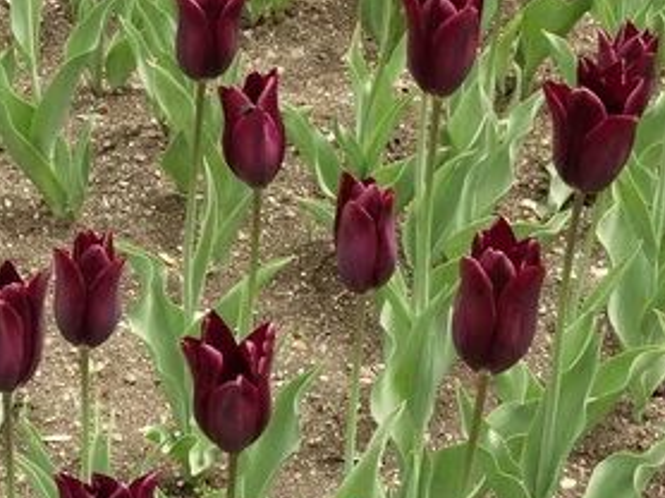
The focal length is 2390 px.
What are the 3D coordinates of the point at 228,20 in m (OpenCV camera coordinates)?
(-0.13, -0.29, 3.02)

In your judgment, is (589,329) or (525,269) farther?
(589,329)

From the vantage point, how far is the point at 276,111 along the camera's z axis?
2.86 metres

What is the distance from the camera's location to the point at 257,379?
2335mm

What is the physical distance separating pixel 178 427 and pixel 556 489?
0.54 m

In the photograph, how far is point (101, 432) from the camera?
311 cm

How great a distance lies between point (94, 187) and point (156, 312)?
75cm

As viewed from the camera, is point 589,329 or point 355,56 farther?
point 355,56

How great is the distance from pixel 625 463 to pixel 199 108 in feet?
2.41

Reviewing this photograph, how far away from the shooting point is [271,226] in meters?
3.98

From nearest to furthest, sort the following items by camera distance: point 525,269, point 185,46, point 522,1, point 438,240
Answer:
point 525,269 → point 185,46 → point 438,240 → point 522,1

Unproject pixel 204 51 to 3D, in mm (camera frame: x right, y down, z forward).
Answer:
(-162, -250, 3029)

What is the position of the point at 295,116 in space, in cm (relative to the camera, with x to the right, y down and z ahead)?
(-6, -21, 379)

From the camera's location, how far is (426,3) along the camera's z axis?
2.86 meters

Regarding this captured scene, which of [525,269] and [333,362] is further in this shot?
[333,362]

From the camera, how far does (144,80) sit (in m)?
3.89

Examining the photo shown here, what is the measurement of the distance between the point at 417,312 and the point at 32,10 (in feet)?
3.45

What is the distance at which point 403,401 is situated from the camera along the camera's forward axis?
3185 mm

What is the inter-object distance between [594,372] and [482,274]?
79 centimetres

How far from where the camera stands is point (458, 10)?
9.42 feet

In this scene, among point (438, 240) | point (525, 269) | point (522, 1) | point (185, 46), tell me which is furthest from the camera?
point (522, 1)

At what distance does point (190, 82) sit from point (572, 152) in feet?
4.49

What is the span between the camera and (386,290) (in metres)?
3.35
